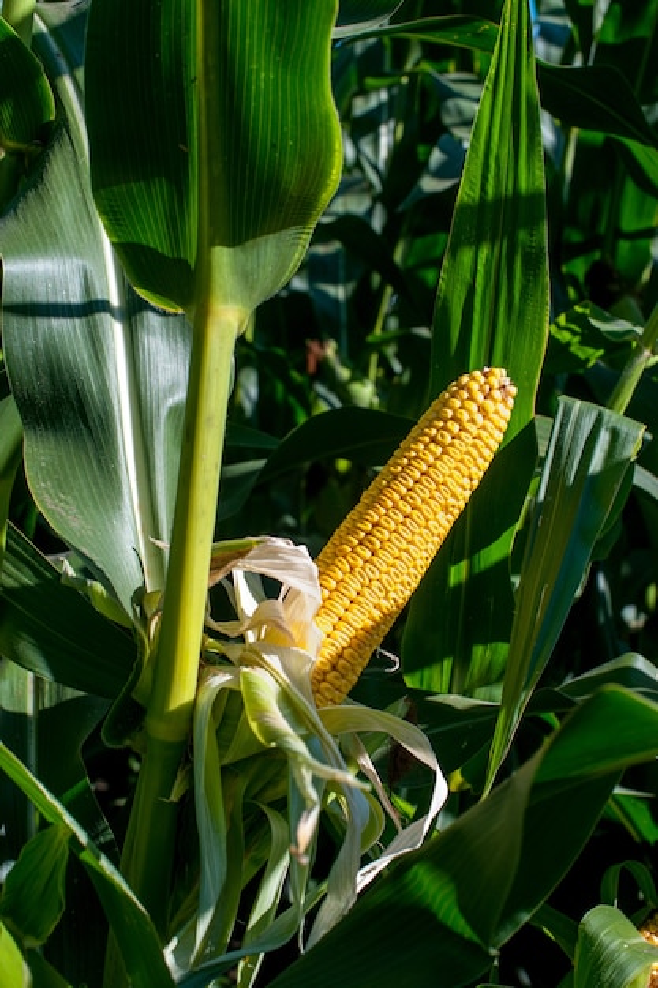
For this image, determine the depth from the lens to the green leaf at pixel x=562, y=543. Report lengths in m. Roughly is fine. 0.83 m
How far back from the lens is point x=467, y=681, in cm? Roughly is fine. 99 cm
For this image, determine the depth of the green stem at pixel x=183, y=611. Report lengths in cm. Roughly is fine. 74 cm
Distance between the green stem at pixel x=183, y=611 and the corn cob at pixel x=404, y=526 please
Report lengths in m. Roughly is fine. 0.14 m
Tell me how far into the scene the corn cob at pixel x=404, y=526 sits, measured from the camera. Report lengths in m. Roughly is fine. 0.83 m
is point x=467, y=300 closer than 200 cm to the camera yes
